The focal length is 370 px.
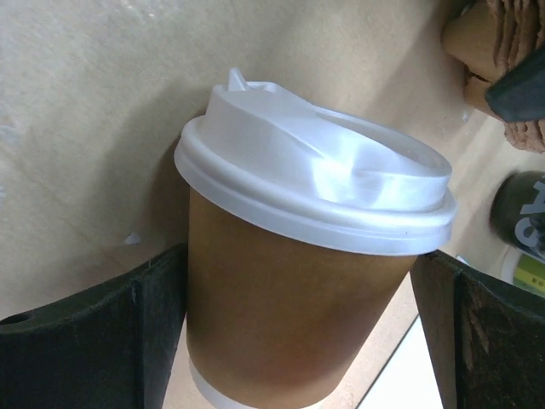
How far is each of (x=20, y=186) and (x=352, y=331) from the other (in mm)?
113

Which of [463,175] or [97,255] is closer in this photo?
[97,255]

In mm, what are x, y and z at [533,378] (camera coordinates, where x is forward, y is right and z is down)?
(65, 49, 33)

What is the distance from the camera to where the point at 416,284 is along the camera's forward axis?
5.35 inches

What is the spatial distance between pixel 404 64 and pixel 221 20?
103 millimetres

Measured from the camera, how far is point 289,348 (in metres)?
0.112

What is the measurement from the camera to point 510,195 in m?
0.277

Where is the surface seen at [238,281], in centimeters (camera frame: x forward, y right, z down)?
(10.6, -1.0, 2.2)

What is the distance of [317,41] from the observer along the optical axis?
0.158m

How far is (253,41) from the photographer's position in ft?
0.473

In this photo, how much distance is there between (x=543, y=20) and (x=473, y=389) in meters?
0.144

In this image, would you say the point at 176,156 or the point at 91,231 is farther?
the point at 91,231

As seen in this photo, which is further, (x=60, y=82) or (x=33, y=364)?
(x=60, y=82)

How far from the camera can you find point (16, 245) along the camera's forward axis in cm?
12.6

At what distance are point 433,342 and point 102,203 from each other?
4.87 inches

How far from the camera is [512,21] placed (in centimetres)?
15.1

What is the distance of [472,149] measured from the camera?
0.815 ft
